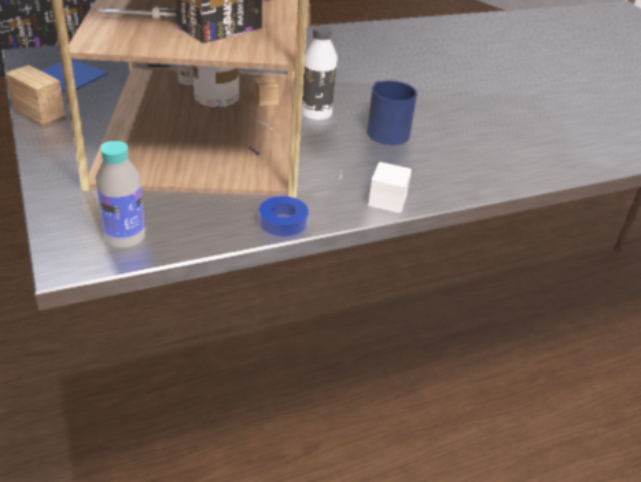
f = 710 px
[request] Is the camera closer to the mug at [391, 114] than to the screwdriver at [154, 13]? Return a boolean.
[reply] False
[request] Which lies at the greater depth: the point at [142, 396] or the block at [266, 91]?
[reply] The point at [142, 396]
[request] Could you check if the point at [390, 85] is closer to the camera than 65 cm? Return a boolean.
[reply] False
